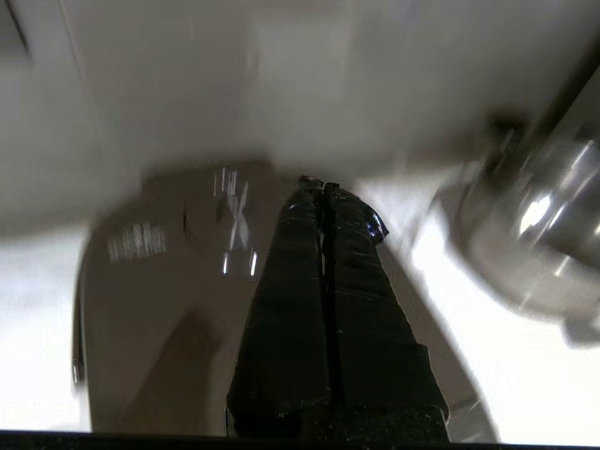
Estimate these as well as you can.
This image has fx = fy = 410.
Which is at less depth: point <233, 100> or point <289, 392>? point <289, 392>
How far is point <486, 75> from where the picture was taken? Somewhere near 0.623 m.
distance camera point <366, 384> I'd say 0.071 m.
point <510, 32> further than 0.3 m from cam Yes
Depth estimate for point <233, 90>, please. Maybe 0.496 m.
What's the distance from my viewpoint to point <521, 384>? Looks like 0.500 m.
